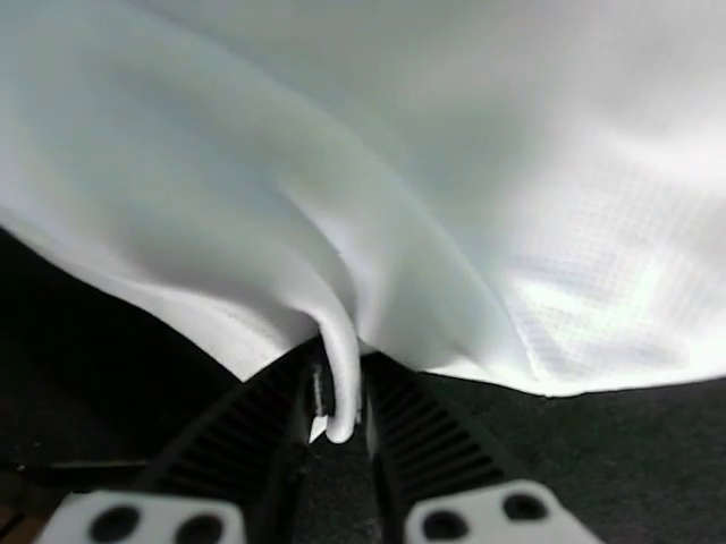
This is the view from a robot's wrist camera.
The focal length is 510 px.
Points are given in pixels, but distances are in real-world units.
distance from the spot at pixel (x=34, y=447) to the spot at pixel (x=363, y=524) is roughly 4.7 inches
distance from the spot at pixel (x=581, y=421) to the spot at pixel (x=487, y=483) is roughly 1.9 inches
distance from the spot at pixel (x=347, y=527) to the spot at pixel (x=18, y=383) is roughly 4.6 inches
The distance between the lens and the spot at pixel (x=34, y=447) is 7.3 inches.
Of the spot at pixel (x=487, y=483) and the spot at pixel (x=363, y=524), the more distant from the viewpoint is the spot at pixel (x=363, y=524).
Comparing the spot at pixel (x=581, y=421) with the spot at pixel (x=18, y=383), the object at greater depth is the spot at pixel (x=18, y=383).
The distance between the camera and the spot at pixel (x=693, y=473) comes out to 5.3 inches.
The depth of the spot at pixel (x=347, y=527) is 7.1 inches.
